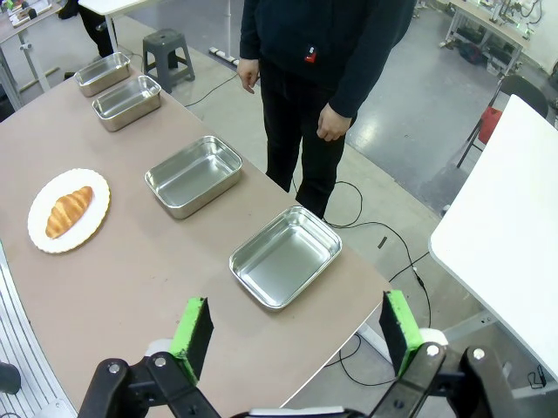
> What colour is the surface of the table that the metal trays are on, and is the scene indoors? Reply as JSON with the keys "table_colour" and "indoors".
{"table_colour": "beige", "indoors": true}
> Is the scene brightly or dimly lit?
The scene is brightly lit.
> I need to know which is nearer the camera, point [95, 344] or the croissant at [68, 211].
point [95, 344]
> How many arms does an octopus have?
An octopus has eight arms.
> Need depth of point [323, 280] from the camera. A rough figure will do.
57 cm
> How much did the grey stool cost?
Can't tell from the photo.
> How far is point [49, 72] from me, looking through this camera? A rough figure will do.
227 cm
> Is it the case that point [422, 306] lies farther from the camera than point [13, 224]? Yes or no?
yes
